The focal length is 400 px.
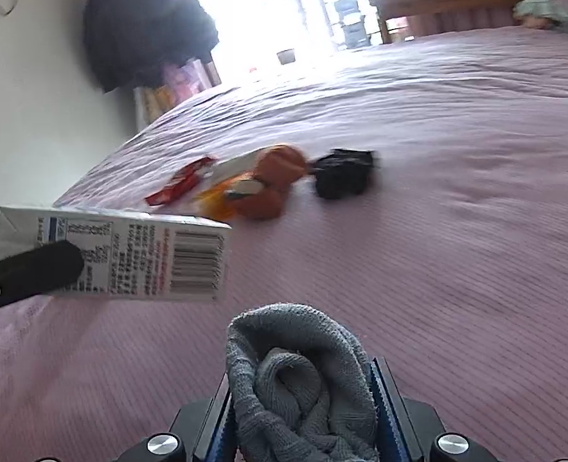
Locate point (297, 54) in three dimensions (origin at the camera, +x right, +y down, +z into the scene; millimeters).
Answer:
(82, -1268, 2629)

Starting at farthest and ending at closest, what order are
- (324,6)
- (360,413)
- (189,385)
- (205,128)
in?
1. (324,6)
2. (205,128)
3. (189,385)
4. (360,413)

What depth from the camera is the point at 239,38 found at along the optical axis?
105.79 inches

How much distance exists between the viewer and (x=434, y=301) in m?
0.217

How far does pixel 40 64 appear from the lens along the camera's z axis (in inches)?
64.50

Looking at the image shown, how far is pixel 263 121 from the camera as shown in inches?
28.14

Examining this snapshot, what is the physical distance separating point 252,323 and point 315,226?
0.730ft

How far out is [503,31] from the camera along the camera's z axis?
1167 millimetres

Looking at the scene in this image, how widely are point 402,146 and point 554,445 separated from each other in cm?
35.5

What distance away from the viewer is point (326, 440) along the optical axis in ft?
0.275

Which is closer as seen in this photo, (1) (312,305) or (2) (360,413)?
(2) (360,413)

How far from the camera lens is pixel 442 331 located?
0.642ft

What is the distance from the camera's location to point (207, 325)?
259 millimetres

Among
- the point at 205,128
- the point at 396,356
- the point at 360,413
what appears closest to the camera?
the point at 360,413

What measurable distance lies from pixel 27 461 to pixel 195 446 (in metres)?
0.218

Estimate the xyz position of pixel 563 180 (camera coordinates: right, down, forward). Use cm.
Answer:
(24.1, -5.1, 27.9)

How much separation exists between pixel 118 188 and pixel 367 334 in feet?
1.889

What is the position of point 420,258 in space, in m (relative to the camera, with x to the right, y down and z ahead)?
(0.091, 0.017, 0.253)

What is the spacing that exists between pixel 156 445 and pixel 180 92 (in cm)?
250.1

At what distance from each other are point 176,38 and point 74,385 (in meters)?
2.348

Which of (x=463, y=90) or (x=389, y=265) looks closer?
(x=389, y=265)

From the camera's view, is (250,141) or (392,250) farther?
(250,141)

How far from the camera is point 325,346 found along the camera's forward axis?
0.334 feet
